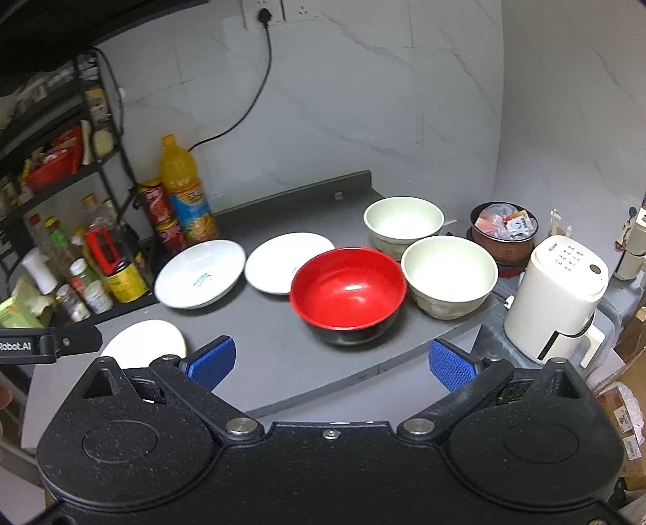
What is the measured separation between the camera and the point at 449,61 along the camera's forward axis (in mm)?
650

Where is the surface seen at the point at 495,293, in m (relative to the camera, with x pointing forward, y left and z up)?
(0.731, -0.451, -0.077)

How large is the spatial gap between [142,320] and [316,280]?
364 mm

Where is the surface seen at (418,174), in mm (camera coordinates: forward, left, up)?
(844, -265, 272)

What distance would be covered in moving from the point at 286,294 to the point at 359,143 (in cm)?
45.3

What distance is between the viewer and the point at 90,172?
383 millimetres

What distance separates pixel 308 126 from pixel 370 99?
0.171 metres

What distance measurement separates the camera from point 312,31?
51.5cm

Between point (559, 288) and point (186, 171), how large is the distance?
0.776 metres

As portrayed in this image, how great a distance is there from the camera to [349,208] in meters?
0.719

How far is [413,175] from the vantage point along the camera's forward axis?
838 millimetres

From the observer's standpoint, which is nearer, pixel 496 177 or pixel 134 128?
pixel 134 128

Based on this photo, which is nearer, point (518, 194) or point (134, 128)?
point (134, 128)

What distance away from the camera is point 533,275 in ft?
1.708

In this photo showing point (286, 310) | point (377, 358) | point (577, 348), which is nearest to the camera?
point (377, 358)

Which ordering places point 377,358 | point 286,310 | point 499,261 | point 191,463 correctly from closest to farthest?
point 191,463 < point 377,358 < point 286,310 < point 499,261

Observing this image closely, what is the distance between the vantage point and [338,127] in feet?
2.232

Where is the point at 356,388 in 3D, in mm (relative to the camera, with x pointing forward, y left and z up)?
(423, -40, -183)

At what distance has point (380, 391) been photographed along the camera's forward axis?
460mm

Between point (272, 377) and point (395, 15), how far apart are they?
819 millimetres

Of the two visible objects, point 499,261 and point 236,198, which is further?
point 499,261

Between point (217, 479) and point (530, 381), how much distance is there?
3.41 inches

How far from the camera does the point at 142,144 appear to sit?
53.0 cm
